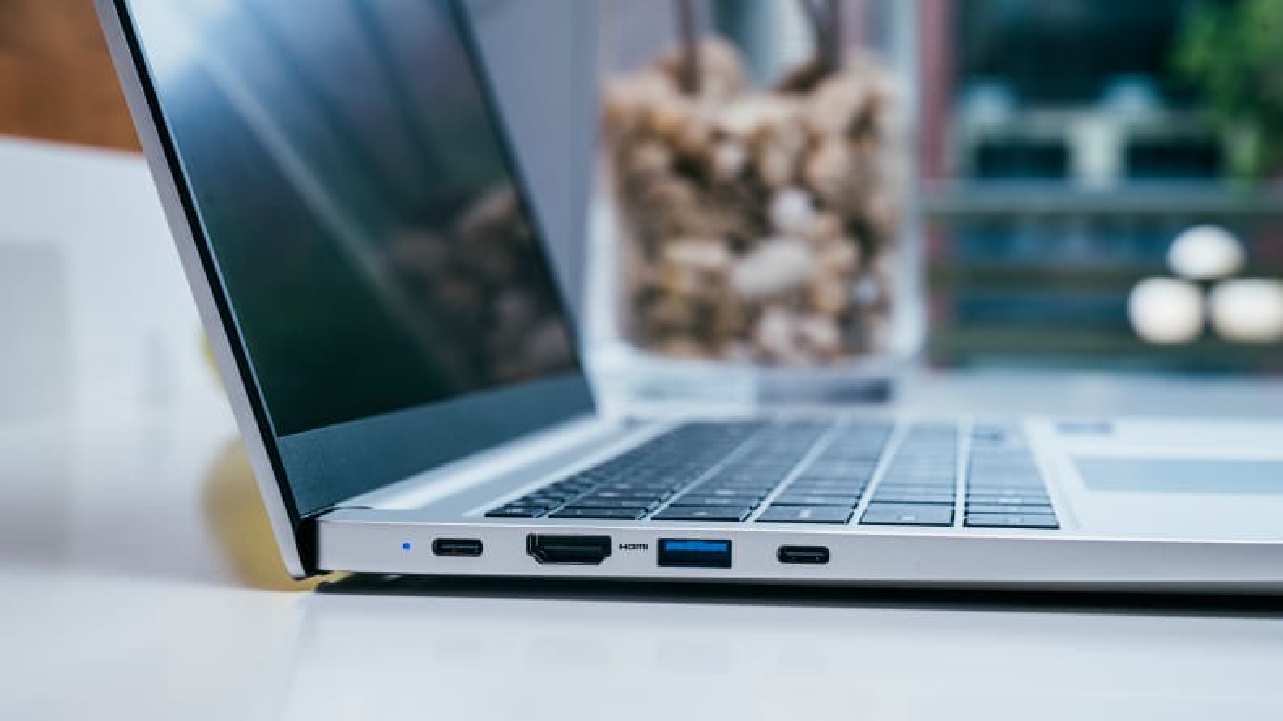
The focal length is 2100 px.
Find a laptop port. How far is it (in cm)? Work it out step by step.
Position in the image: (569, 550)
Endpoints: (527, 548), (609, 551)
Span in pixels = sqrt((609 - 527)^2 + (551 - 548)^2) = 82 px
Actual span ≈ 1.5 cm
Distance = focal length * actual span / span in pixels = 2100 * 1.5 / 82 = 38.4 cm
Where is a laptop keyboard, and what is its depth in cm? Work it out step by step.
Position in the image: (807, 475)
Endpoints: (486, 514), (1035, 475)
Span in pixels = sqrt((1035 - 486)^2 + (514 - 475)^2) = 550 px
Actual span ≈ 11.4 cm
Distance = focal length * actual span / span in pixels = 2100 * 11.4 / 550 = 43.5 cm
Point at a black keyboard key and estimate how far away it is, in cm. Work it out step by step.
Position in the image: (907, 514)
Endpoints: (861, 517), (951, 514)
Span in pixels = sqrt((951 - 861)^2 + (517 - 514)^2) = 90 px
Actual span ≈ 1.6 cm
Distance = focal length * actual span / span in pixels = 2100 * 1.6 / 90 = 37.3 cm
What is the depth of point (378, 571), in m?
0.38
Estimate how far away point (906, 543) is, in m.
0.36
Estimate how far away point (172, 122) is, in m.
0.39
